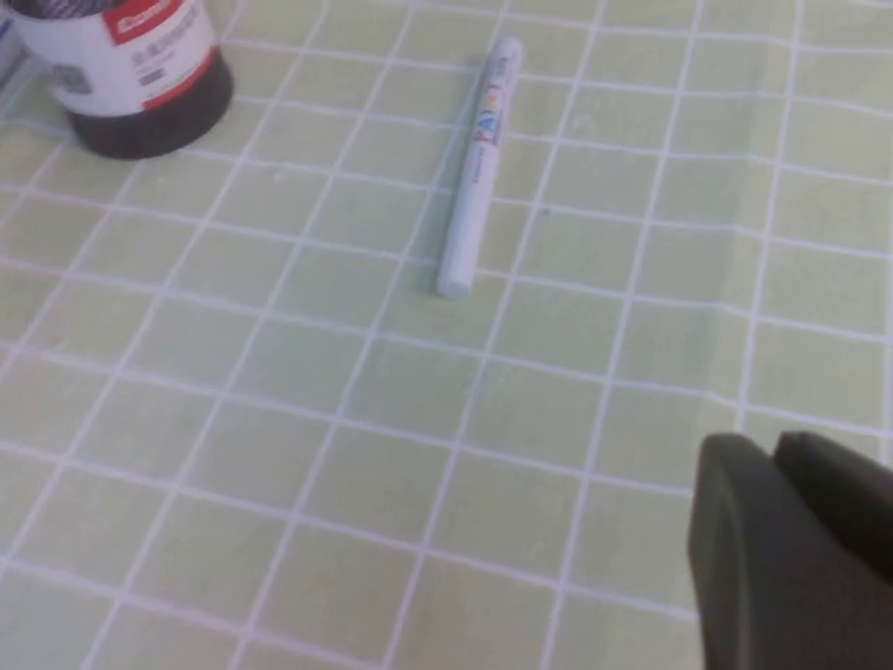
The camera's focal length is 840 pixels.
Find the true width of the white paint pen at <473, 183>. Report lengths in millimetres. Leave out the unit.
15
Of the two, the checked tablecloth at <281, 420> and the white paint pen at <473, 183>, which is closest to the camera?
checked tablecloth
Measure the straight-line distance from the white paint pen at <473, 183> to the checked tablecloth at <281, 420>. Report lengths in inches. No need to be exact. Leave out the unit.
5
